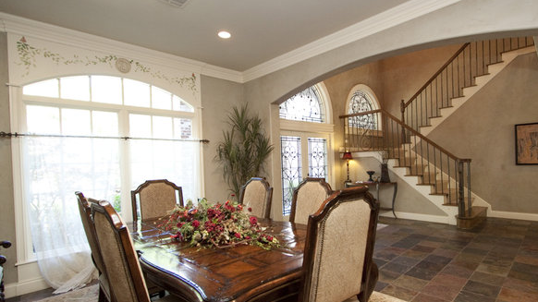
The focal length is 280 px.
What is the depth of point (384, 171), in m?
5.531
